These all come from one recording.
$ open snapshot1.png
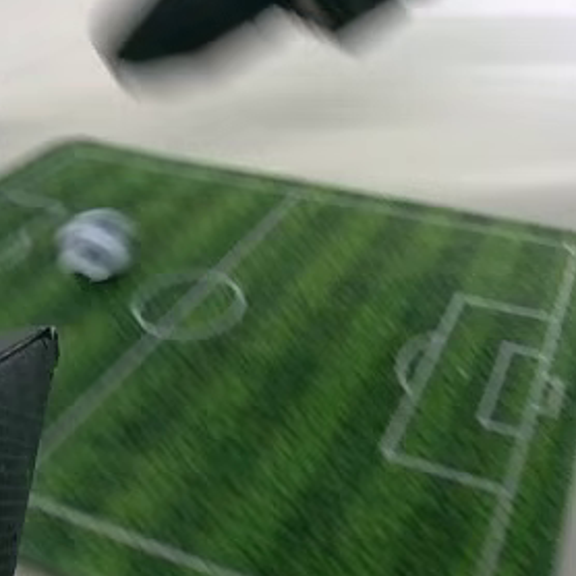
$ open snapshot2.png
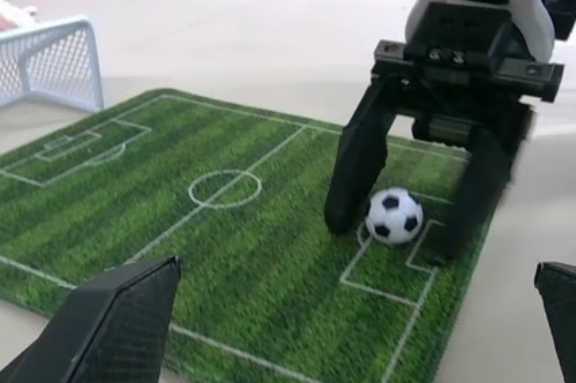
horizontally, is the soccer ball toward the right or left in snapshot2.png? right
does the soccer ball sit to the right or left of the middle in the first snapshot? left
